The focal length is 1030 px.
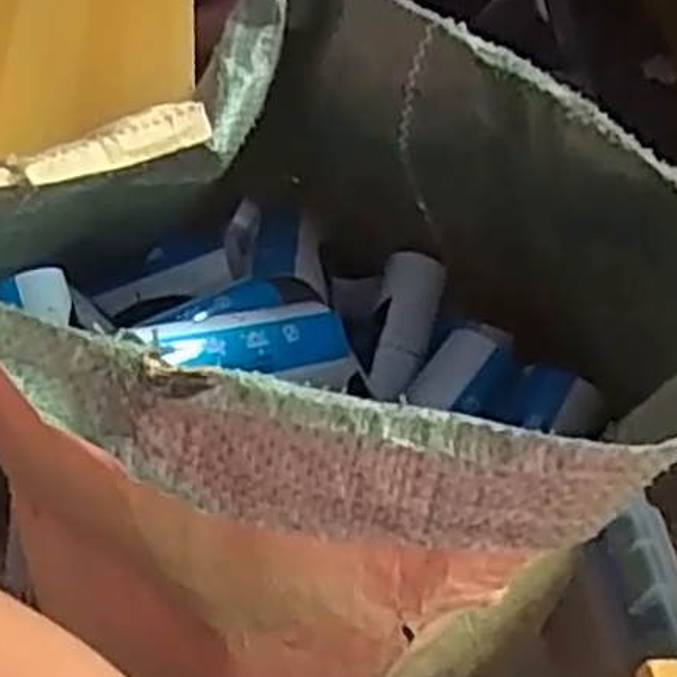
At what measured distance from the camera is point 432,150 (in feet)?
1.818

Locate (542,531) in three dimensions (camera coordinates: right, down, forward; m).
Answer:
(0.067, 0.067, 0.365)

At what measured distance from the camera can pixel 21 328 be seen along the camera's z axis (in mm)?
380

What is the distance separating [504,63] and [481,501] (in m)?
0.220

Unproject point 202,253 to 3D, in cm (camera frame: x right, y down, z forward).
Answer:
(-8.6, -5.2, 63.5)

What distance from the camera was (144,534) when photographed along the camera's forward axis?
421 mm

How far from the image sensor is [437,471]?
350 millimetres

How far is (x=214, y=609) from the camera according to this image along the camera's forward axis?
426 millimetres

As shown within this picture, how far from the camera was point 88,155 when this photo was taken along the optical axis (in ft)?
1.370

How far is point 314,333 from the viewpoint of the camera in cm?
51.7

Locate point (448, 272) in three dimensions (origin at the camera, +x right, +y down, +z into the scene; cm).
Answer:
(6.2, -3.8, 64.3)

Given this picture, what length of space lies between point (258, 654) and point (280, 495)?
0.121 meters

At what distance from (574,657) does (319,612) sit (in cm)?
54.3

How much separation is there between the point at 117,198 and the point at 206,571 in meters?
0.211

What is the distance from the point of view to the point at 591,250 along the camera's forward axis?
1.735ft

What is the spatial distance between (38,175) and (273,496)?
15.9 centimetres

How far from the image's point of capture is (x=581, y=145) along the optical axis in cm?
45.3

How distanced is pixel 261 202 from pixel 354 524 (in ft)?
1.229
